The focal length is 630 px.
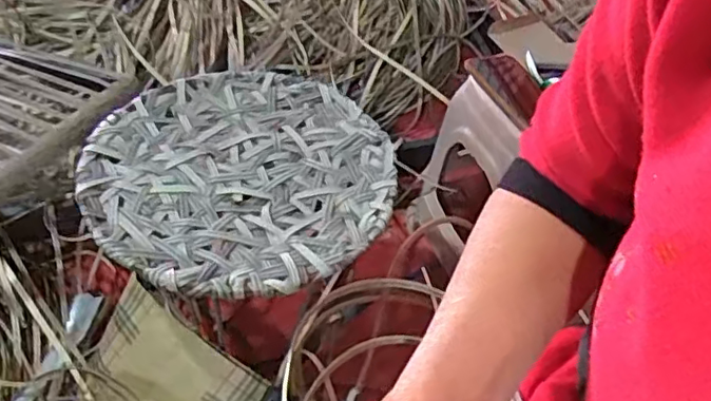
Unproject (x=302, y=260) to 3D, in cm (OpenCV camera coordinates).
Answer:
(-5.4, 6.0, 63.5)

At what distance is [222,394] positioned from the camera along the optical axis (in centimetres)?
71.9

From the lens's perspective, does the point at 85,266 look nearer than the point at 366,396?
No

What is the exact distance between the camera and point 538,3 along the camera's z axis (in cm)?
158.0

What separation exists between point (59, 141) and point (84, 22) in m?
0.291

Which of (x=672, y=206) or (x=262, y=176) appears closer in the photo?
(x=672, y=206)

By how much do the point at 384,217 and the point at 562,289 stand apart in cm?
34.1

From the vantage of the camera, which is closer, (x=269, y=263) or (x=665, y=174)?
(x=665, y=174)

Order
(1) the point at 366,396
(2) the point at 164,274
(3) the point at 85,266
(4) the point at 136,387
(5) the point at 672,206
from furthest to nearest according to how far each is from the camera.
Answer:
(3) the point at 85,266
(4) the point at 136,387
(1) the point at 366,396
(2) the point at 164,274
(5) the point at 672,206

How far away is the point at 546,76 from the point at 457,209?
30.3 centimetres

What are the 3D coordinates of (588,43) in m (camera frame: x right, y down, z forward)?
(0.109, -0.073, 0.296)

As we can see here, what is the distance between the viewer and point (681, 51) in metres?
0.213

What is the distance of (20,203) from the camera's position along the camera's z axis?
2.973ft

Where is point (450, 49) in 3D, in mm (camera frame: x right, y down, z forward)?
(179, -284, 1182)

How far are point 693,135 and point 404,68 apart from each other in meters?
0.961

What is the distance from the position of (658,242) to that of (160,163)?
0.602m

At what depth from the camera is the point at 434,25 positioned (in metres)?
1.169

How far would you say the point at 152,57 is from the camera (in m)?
0.982

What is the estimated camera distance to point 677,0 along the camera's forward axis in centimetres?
20.7

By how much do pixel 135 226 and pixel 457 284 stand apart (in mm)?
412

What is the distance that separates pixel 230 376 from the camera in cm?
71.9

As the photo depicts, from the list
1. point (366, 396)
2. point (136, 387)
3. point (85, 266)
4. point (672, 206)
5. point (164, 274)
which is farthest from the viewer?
point (85, 266)

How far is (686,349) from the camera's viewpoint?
0.208 m
